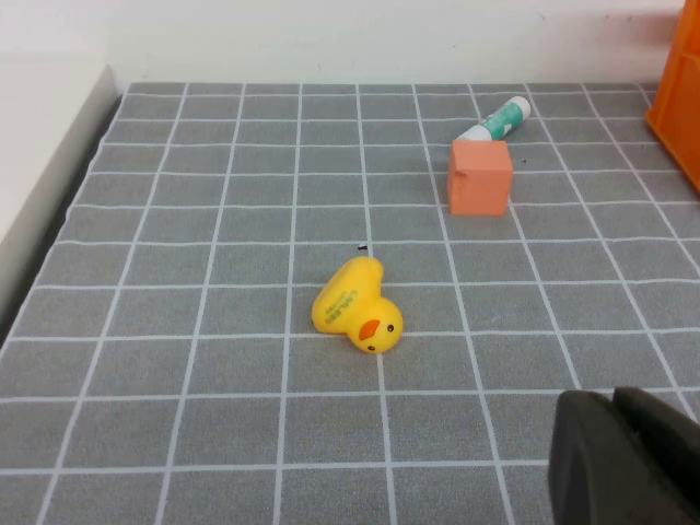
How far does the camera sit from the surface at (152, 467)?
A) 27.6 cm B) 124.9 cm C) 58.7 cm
A) 27.6 cm
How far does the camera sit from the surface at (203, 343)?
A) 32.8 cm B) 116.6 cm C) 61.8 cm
A) 32.8 cm
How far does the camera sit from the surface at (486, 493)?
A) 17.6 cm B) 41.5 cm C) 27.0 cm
C) 27.0 cm
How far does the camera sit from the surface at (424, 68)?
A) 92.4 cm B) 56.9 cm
B) 56.9 cm
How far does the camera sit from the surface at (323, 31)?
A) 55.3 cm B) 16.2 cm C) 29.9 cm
A) 55.3 cm
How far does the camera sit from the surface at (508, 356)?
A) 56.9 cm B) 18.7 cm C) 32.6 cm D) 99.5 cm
C) 32.6 cm
